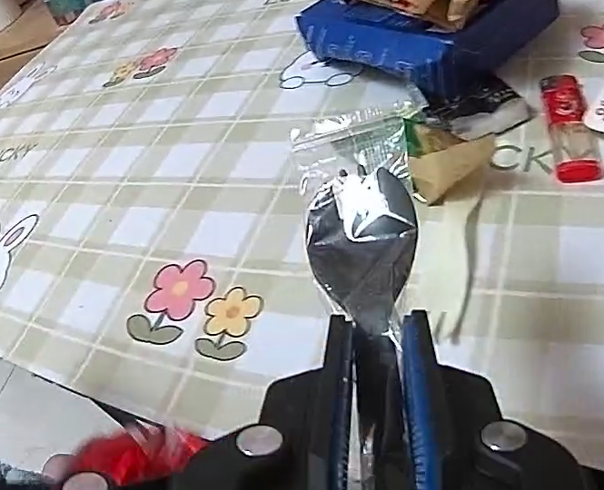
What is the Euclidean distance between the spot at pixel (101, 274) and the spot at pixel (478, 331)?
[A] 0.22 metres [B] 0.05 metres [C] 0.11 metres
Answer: [A]
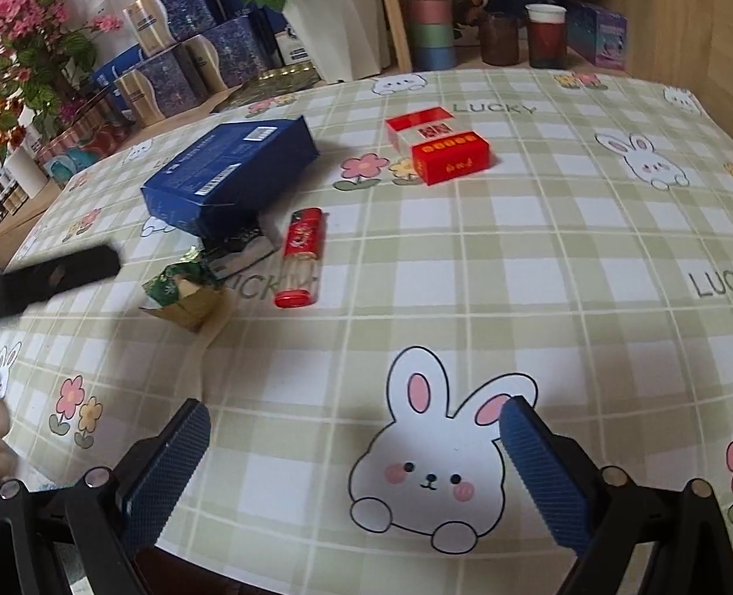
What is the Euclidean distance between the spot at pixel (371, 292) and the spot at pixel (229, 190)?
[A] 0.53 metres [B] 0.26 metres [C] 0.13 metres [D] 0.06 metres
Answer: [C]
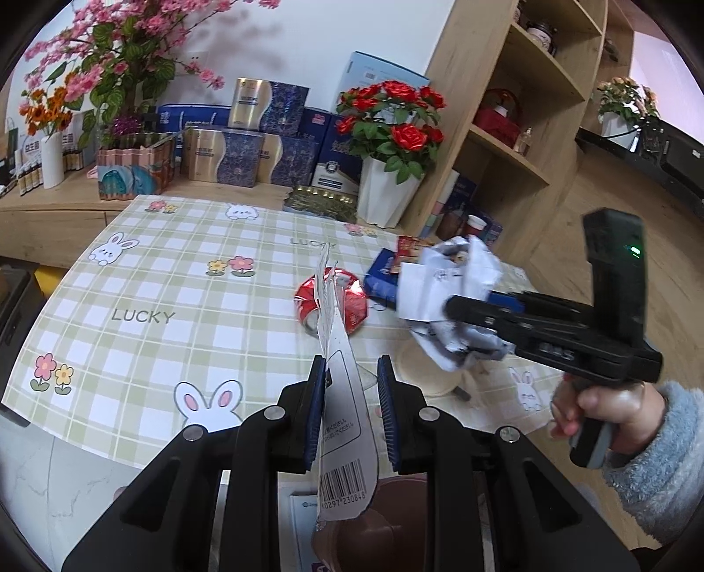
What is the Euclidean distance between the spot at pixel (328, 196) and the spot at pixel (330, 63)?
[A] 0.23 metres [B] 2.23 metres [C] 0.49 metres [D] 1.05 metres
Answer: [C]
